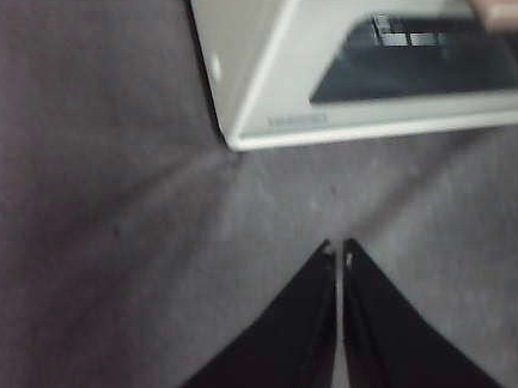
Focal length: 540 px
What's the left/right, up/down, in/out move that gets the jaws onto the handle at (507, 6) in metres? -> 0.074 meters to the right, 0.036 meters up, 0.142 meters forward
